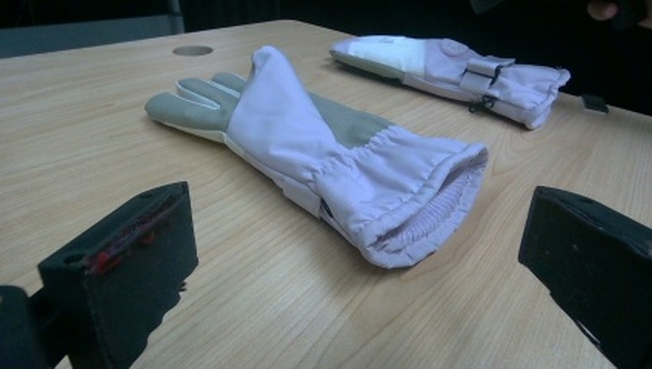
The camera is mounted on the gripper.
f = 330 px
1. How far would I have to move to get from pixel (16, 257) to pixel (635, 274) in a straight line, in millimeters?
223 millimeters
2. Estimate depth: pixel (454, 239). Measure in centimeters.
18.4 centimeters
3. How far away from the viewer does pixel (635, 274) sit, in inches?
2.4 inches
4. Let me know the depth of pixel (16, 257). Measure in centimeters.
15.4 centimeters
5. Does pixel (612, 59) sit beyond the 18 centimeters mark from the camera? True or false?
True
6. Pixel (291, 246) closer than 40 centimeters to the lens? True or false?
True
